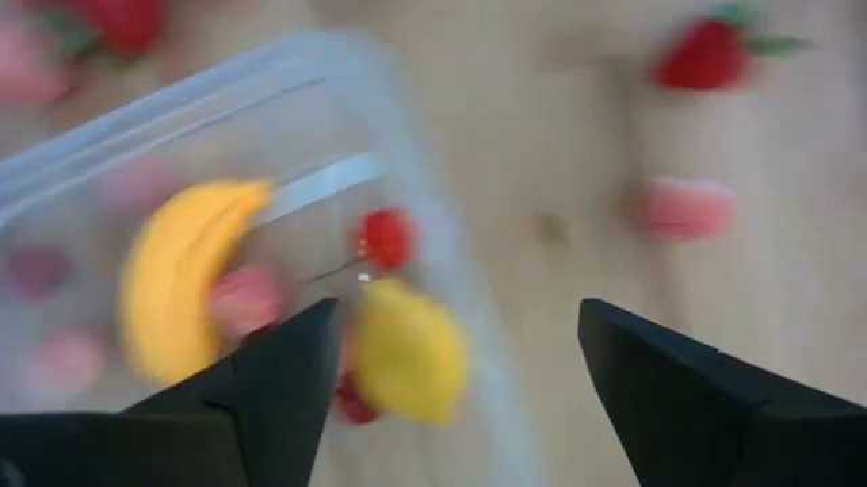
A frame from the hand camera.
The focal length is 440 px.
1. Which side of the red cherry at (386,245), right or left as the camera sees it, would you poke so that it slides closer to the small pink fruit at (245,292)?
Right.
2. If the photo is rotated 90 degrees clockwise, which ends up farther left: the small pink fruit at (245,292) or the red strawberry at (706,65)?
The small pink fruit.
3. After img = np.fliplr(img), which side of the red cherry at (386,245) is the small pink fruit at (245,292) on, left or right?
Right.
